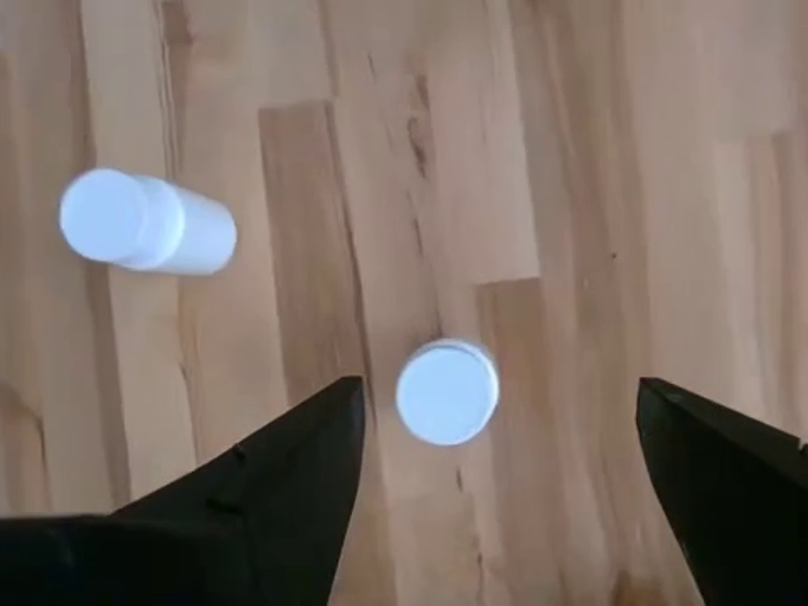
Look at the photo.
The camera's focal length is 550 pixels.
With respect to the gripper, is the white bottle near column 138, row 224 located on the left or on the right? Left.
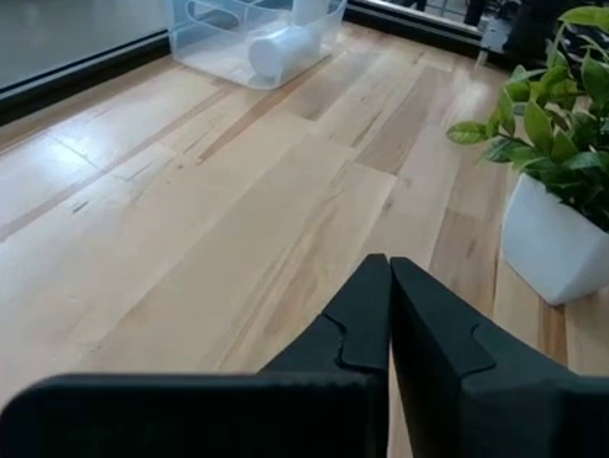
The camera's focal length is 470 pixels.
With respect to the gripper, is the plant located on the left or on the right? Right.
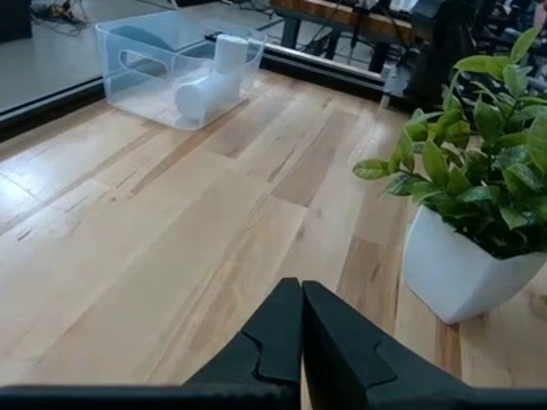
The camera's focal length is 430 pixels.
With respect to the gripper, is the plant located on the left or on the right? Right.
